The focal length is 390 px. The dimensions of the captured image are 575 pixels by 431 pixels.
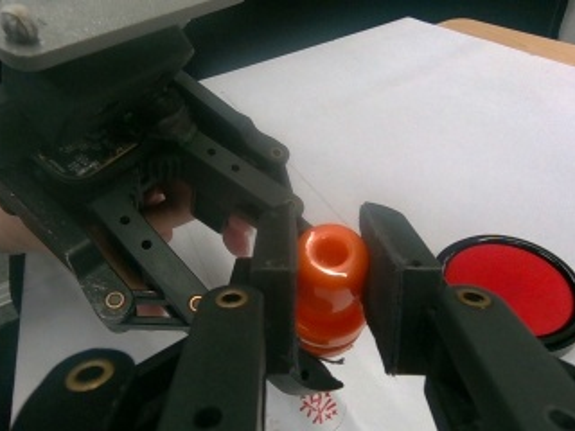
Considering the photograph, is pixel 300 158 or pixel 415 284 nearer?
pixel 415 284

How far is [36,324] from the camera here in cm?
22.5

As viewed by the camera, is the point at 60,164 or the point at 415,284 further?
the point at 60,164

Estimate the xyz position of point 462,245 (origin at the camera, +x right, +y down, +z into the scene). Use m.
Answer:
(0.094, 0.016, 0.207)

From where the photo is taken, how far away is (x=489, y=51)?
420mm

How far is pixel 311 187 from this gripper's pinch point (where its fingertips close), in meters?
0.17

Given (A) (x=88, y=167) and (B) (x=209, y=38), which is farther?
(B) (x=209, y=38)

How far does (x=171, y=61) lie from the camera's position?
0.12m

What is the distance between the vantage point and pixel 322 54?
474 mm

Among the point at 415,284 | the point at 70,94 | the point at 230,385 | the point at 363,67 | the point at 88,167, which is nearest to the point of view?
the point at 230,385

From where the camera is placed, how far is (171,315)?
4.96 inches

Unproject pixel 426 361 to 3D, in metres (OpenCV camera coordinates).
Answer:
(0.027, 0.028, 0.074)

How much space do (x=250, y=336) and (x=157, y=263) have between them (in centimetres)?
7.5

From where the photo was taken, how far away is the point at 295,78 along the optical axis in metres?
0.43

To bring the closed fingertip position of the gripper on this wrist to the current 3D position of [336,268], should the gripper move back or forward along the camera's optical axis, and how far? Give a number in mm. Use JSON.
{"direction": "back", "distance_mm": 29}

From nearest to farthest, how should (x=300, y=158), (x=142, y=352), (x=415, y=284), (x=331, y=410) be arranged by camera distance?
(x=415, y=284) < (x=331, y=410) < (x=142, y=352) < (x=300, y=158)

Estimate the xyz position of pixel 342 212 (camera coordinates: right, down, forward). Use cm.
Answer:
(3.7, -0.2, 26.0)

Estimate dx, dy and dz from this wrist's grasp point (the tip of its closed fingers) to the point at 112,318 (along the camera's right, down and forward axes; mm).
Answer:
(-63, 25, 6)

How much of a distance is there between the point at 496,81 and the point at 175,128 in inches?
13.55

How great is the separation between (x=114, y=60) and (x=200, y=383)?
0.338 ft

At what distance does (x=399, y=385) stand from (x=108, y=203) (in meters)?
0.14

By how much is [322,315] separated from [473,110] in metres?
0.31

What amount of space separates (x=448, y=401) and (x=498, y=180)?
236 millimetres

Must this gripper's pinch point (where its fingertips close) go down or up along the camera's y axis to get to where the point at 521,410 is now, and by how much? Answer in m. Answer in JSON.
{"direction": "down", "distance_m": 0.016}

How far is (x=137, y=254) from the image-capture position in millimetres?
123

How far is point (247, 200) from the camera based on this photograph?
14.0 centimetres

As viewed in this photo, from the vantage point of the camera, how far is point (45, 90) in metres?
0.11
